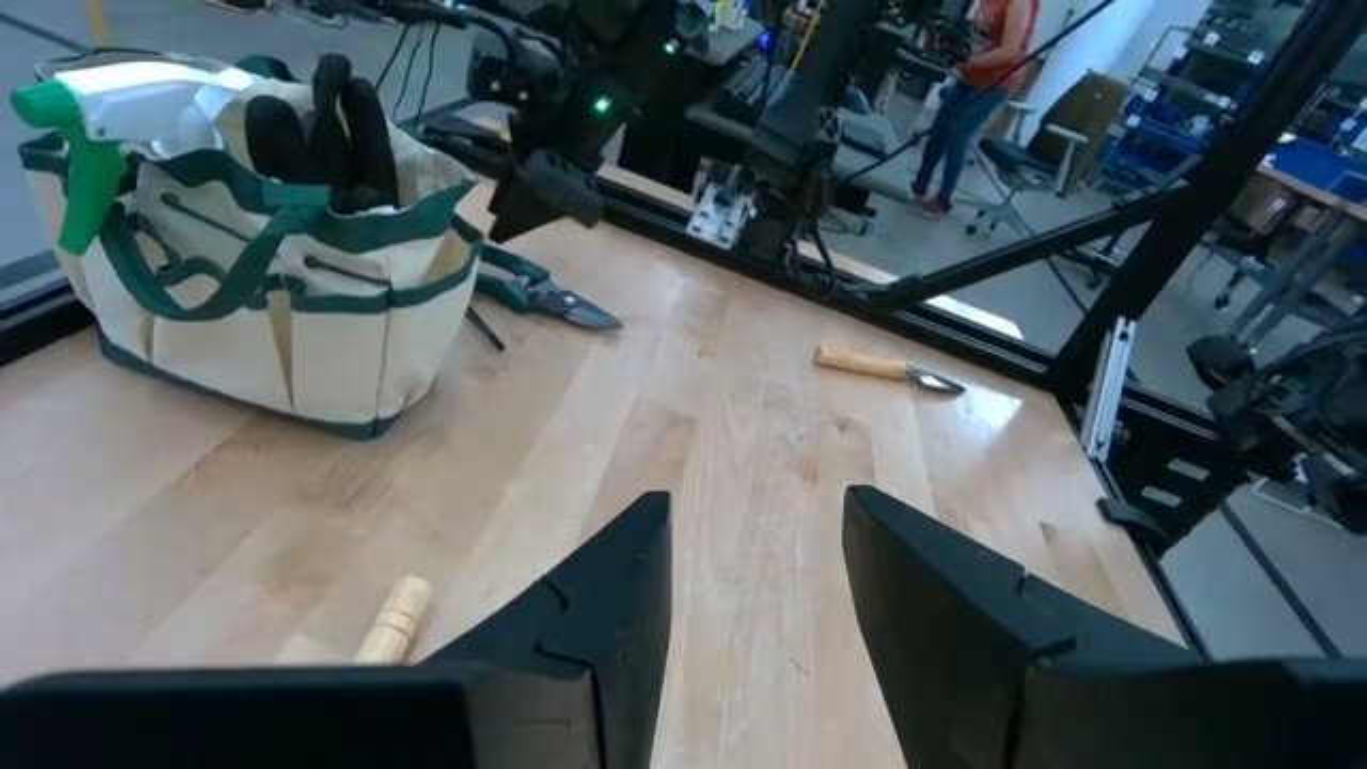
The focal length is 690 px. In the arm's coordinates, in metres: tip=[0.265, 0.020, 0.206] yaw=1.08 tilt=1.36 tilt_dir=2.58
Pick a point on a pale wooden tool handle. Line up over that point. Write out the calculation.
Pale wooden tool handle: pixel (391, 633)
Going straight down, the gripper lands: below the image
Error right in the image ≈ -0.074 m
Error up in the image ≈ 0.104 m
Image right, in the arm's axes = (cos(yaw), sin(yaw)) = (cos(1.08), sin(1.08)) = (0.471, 0.882)
Image up, in the arm's axes = (-sin(yaw), cos(yaw)) = (-0.882, 0.471)
Move = error right × image right + error up × image up = -0.074 × (0.471, 0.882) + 0.104 × (-0.882, 0.471) = (-0.127, -0.016) m
Target = tip + move = (0.265, 0.020) + (-0.127, -0.016) = (0.138, 0.004) m
Length of the move = √((-0.127)² + (-0.016)²) = 0.128 m
Lined up before the move (within 0.02 m)? 0.128 ≥ 0.02, so no
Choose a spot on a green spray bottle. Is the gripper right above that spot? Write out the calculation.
Green spray bottle: pixel (150, 105)
Going straight down, the gripper lands: below the image
Error right in the image ≈ -0.223 m
Error up in the image ≈ 0.214 m
Image right, in the arm's axes = (cos(yaw), sin(yaw)) = (cos(1.08), sin(1.08)) = (0.471, 0.882)
Image up, in the arm's axes = (-sin(yaw), cos(yaw)) = (-0.882, 0.471)
Move = error right × image right + error up × image up = -0.223 × (0.471, 0.882) + 0.214 × (-0.882, 0.471) = (-0.294, -0.096) m
Target = tip + move = (0.265, 0.020) + (-0.294, -0.096) = (-0.029, -0.076) m
Length of the move = √((-0.294)² + (-0.096)²) = 0.309 m
Lined up (within 0.02 m)? 0.309 ≥ 0.02, so no
